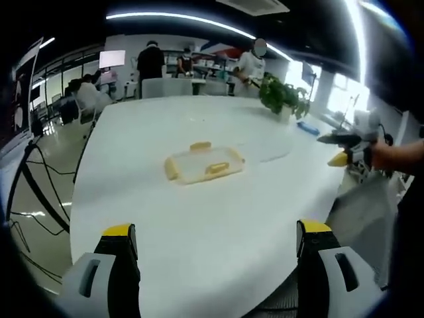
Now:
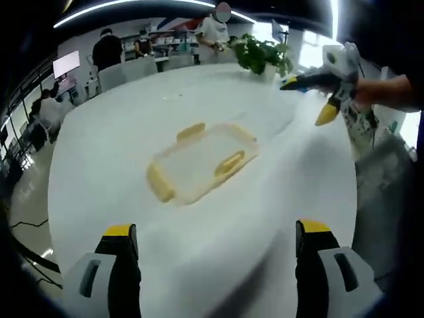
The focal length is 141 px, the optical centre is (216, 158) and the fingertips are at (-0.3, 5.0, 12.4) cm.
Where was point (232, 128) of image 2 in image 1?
[230, 150]
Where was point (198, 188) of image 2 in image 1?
[193, 177]
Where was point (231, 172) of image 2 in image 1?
[218, 175]
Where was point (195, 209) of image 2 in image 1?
[187, 188]
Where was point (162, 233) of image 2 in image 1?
[163, 199]
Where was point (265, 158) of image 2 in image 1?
[245, 173]
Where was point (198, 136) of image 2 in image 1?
[205, 150]
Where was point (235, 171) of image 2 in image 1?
[221, 175]
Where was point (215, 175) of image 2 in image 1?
[205, 173]
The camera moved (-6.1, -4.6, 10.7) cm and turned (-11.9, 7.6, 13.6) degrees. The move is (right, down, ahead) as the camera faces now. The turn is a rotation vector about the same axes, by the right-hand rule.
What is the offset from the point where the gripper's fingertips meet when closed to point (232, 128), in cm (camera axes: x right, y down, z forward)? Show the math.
Same point in image 1: (230, 150)
Lens distortion: small
With the camera's turn undone = (230, 150) rotated by (11.9, -7.6, -13.6) degrees = (206, 119)
Parallax in x = 206 − 232 = -26 px
Pixels from centre = 206 − 216 = -10 px
Depth = (focal length × move right − pixels from centre × move ahead) ÷ parallax = (141 × (-6.1) − (-10) × 10.7) ÷ (-26) = (-860.1 − (-107)) ÷ (-26) = -753.1 ÷ (-26) = 29.0 cm
Right of the camera ≈ 3.4 cm
Down from the camera ≈ -6.4 cm
Offset = (right, down, depth) − fingertips = (3.4, -6.4, 29.0) − (-0.3, 5.0, 12.4) = (3.7, -11.4, 16.6) cm
Between the fingers? no
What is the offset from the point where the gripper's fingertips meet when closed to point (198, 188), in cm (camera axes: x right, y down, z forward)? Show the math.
Same point in image 1: (193, 177)
Lens distortion: small
With the camera's turn undone = (193, 177) rotated by (11.9, -7.6, -13.6) degrees = (176, 155)
Parallax in y = 155 − 188 = -33 px
Pixels from centre = 155 − 158 = -3 px
Depth = (focal length × move down − pixels from centre × move ahead) ÷ parallax = (141 × (-4.6) − (-3) × 10.7) ÷ (-33) = (-648.6 − (-32.1)) ÷ (-33) = -616.5 ÷ (-33) = 18.7 cm
Right of the camera = (x − centre x) × depth ÷ focal length = (198 − 216) × 18.7 ÷ 141 = -2.4 cm
Down from the camera = (y − centre y) × depth ÷ focal length = (188 − 158) × 18.7 ÷ 141 = 4.0 cm
Offset = (right, down, depth) − fingertips = (-2.4, 4.0, 18.7) − (-0.3, 5.0, 12.4) = (-2.1, -1.0, 6.3) cm
Between the fingers? no
